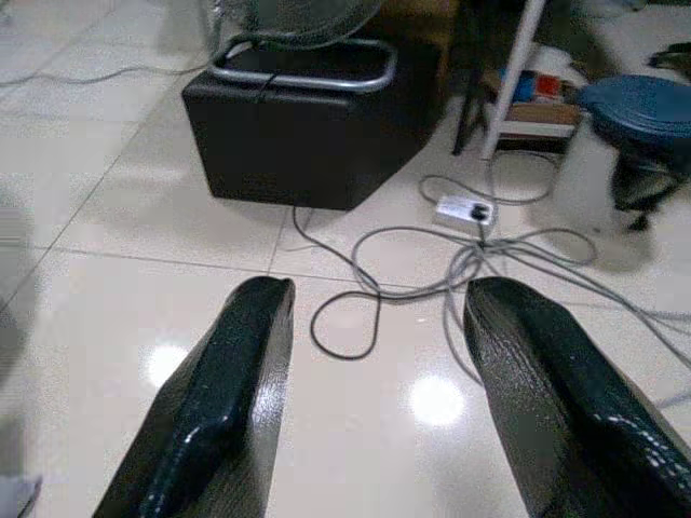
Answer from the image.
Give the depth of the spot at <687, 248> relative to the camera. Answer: 99.4 cm.
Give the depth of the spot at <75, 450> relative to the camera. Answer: 73.5 cm.
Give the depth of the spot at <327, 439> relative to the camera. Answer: 73.7 cm.
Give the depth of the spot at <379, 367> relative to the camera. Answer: 81.8 cm.
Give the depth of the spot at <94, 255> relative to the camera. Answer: 100.1 cm.
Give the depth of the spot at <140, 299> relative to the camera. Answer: 92.1 cm.
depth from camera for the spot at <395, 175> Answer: Somewhere near 116.5 cm.
